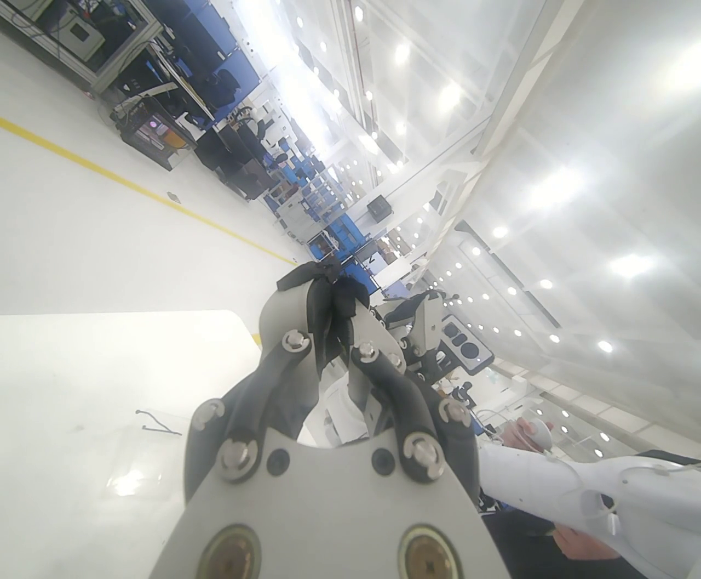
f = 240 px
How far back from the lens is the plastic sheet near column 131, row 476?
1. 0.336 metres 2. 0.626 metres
1. 0.336 metres
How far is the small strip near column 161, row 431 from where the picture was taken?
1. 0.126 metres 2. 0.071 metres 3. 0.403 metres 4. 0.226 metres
3. 0.403 metres
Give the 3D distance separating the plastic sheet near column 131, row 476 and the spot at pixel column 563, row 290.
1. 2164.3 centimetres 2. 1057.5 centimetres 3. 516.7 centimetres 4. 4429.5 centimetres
2. 1057.5 centimetres
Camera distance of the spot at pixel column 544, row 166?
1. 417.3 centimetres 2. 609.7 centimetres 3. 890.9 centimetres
2. 609.7 centimetres
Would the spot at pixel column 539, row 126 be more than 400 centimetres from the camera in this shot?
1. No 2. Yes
2. Yes
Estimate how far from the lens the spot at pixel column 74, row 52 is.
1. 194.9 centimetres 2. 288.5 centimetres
1. 194.9 centimetres
